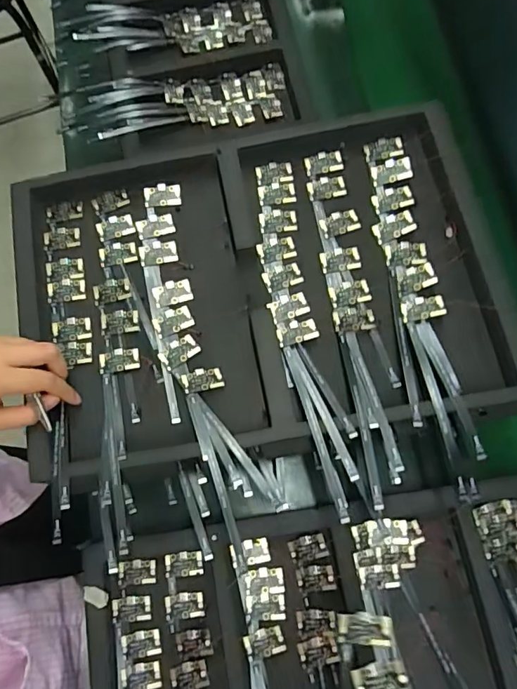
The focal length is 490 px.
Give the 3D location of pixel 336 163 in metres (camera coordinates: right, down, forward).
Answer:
(0.077, -0.185, 0.517)

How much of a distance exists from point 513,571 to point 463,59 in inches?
24.21

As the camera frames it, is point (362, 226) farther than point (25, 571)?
Yes

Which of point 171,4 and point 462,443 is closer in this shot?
point 462,443

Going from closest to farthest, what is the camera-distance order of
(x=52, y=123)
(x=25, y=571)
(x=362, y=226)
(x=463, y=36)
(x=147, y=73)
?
(x=25, y=571), (x=362, y=226), (x=147, y=73), (x=463, y=36), (x=52, y=123)

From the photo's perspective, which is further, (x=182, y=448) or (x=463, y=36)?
(x=463, y=36)

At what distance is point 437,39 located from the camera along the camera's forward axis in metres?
0.672

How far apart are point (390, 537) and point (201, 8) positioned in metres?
0.673

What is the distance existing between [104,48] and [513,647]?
76.9 centimetres

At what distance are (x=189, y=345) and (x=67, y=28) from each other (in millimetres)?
449

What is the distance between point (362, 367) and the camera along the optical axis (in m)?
0.435

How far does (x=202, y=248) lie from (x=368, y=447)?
24.8 centimetres

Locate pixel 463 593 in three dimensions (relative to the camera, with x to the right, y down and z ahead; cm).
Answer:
(18.8, 23.3, 46.5)

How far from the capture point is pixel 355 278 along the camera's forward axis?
18.84 inches

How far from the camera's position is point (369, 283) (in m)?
0.476

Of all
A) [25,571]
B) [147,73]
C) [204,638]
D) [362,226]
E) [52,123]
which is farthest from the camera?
[52,123]

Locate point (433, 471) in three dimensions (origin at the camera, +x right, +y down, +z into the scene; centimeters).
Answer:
(16.6, 12.3, 48.2)

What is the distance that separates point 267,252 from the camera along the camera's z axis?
0.486 m

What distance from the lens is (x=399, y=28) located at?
693 mm

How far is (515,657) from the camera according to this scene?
1.453 feet

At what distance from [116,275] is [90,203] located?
88mm

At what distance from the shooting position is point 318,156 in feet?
1.701

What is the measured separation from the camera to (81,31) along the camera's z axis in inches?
23.19
